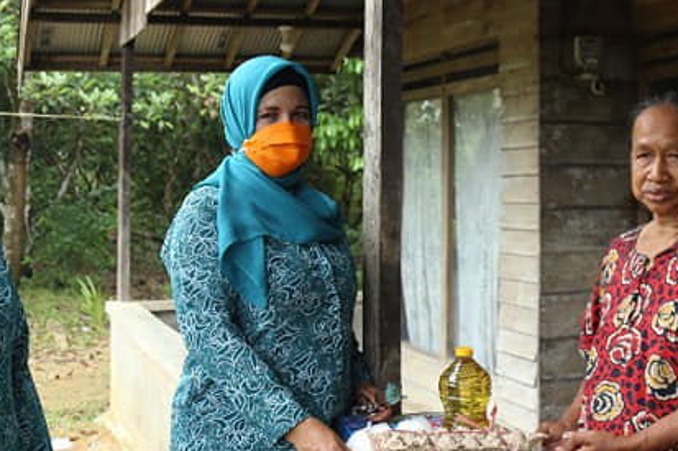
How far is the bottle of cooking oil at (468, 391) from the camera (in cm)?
261.1
